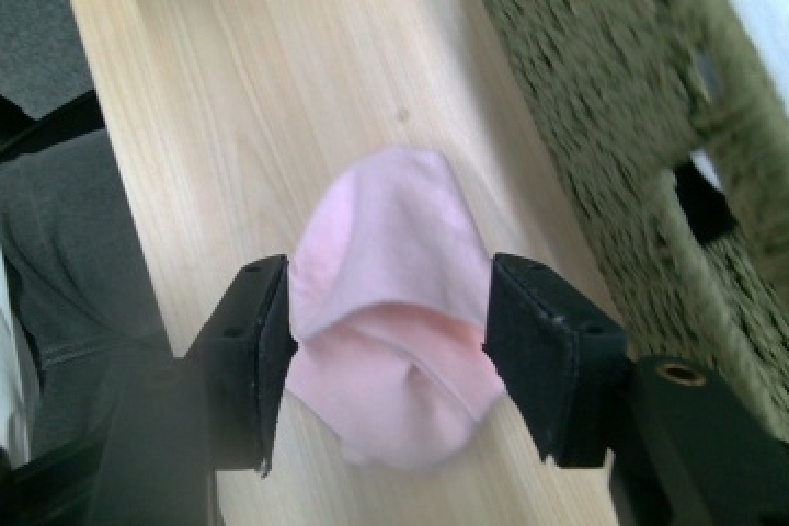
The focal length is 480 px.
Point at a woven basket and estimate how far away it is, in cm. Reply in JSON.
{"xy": [610, 60], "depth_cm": 12.2}
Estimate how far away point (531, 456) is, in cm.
19.7
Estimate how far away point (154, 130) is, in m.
0.252
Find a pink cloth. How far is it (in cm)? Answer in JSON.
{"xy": [391, 375], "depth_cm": 20.3}
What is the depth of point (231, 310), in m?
0.083
